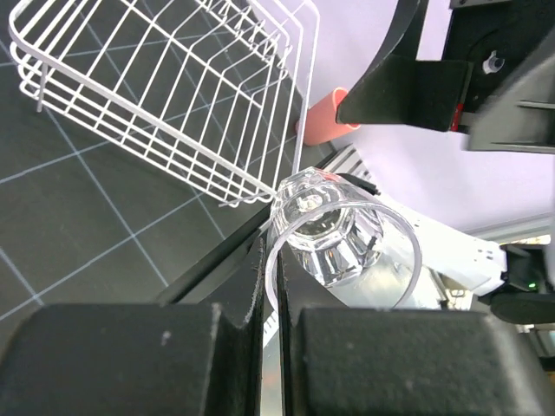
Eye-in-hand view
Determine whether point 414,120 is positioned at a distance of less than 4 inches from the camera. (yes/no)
no
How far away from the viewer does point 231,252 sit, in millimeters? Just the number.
474
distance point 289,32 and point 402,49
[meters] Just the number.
0.524
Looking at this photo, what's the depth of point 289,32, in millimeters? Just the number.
701
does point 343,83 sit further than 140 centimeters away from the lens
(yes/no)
no
